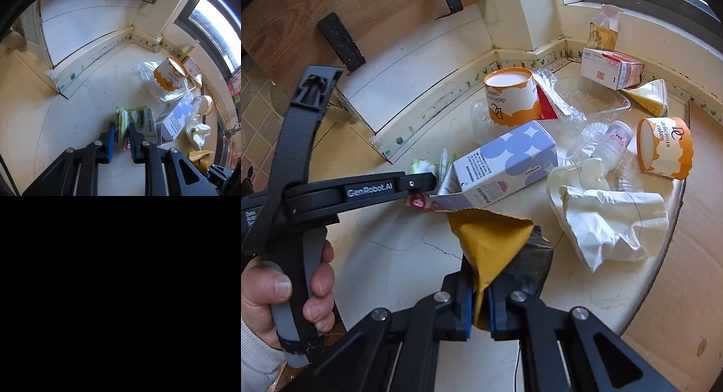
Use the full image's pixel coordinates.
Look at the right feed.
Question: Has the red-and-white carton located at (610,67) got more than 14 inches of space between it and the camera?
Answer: No

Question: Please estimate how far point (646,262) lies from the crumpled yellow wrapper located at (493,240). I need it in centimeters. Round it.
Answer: Measured point to point, point (646,262) and the crumpled yellow wrapper located at (493,240) are 13 centimeters apart.

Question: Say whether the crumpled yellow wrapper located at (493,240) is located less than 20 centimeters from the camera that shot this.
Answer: Yes

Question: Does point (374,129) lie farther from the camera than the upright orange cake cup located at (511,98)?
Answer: Yes

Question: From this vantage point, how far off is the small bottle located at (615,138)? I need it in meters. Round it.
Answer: The range from the camera to the small bottle located at (615,138) is 0.14 meters.

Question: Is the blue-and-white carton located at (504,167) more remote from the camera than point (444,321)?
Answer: Yes

